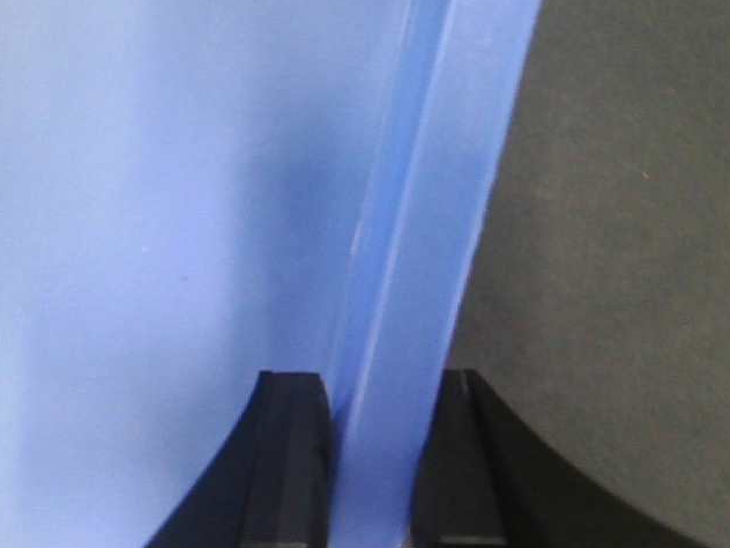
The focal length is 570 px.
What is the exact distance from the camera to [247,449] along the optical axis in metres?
0.086

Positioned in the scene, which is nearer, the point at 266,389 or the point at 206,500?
the point at 206,500

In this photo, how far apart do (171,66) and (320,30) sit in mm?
41

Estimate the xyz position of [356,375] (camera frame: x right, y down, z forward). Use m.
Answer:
(-0.002, 0.018, 0.100)

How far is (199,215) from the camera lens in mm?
158

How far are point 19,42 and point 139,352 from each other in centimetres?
8.8

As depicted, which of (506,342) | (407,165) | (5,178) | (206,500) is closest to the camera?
(206,500)

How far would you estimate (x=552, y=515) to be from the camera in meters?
0.068

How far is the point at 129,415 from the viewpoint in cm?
16.6

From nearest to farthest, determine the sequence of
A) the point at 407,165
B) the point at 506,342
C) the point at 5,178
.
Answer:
the point at 407,165
the point at 5,178
the point at 506,342

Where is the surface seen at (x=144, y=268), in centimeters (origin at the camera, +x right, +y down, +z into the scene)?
(-6.1, -0.2, 15.8)

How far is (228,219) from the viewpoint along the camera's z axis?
0.159 m

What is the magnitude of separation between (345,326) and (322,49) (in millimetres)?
76

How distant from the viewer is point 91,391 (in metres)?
0.164

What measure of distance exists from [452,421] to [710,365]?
8.79 inches

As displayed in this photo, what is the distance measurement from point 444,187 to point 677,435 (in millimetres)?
230

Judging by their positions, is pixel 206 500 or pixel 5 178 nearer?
pixel 206 500

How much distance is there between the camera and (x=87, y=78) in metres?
0.148

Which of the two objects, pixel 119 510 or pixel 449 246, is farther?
pixel 119 510

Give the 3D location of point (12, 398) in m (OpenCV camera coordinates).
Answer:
(-0.099, 0.035, 0.161)

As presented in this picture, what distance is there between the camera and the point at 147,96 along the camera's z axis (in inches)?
5.93

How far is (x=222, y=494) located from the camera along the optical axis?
7.6 cm

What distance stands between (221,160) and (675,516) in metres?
0.253
